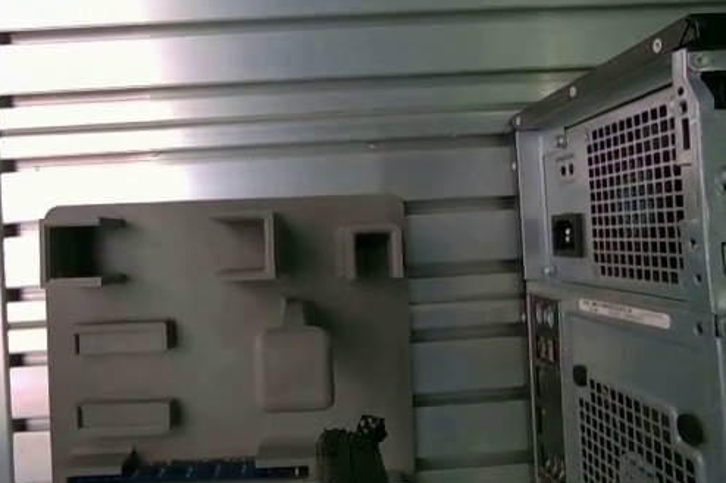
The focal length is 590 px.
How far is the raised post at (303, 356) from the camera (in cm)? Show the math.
Physical size ≈ 2.8 cm
Edge pixels: (254, 356), (331, 356)
Apparent size = 331 − 254 = 77 px
Depth = focal length × physical size ÷ apparent size = 590 × 2.8 ÷ 77 = 21.5 cm
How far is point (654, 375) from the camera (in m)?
0.226
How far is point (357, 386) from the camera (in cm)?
35.2
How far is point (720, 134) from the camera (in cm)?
19.3
